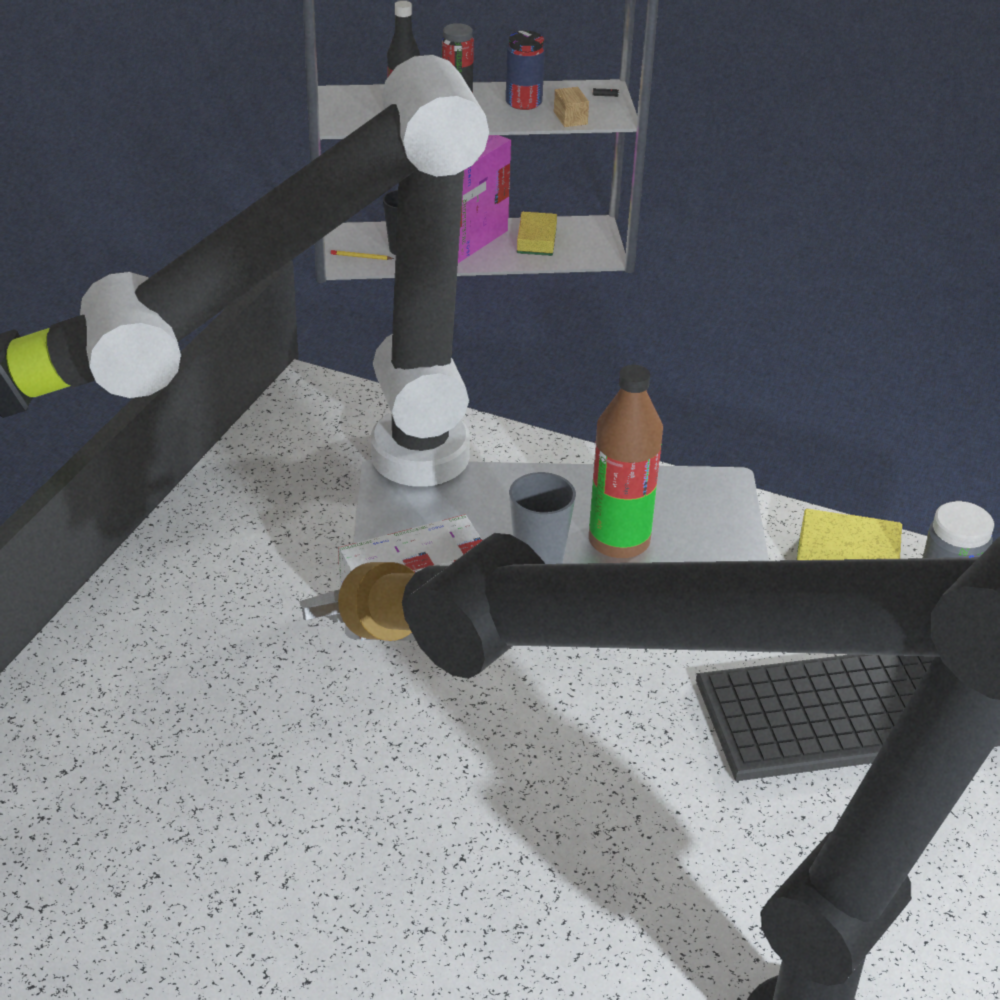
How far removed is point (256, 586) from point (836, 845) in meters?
0.765

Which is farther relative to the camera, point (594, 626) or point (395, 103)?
point (395, 103)

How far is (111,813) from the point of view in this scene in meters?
1.511

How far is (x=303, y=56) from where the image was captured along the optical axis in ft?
13.537

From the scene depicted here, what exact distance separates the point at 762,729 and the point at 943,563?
0.611 m

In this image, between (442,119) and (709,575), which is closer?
(709,575)

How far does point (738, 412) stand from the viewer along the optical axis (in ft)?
10.028

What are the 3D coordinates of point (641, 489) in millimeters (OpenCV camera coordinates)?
(143, -11, 1738)

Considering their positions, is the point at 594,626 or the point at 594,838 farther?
the point at 594,838

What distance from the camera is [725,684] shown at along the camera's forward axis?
1630mm

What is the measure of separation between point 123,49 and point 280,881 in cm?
310.3

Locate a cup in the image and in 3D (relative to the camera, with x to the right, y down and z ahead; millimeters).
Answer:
(542, 513), at (42, 13, 1681)

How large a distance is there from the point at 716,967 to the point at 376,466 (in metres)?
0.712

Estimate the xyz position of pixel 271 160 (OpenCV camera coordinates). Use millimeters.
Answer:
(-496, -736, 3724)

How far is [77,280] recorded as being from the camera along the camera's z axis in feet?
10.933

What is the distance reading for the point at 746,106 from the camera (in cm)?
398.5

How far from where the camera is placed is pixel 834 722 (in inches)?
62.84

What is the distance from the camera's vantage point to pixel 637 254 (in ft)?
11.363
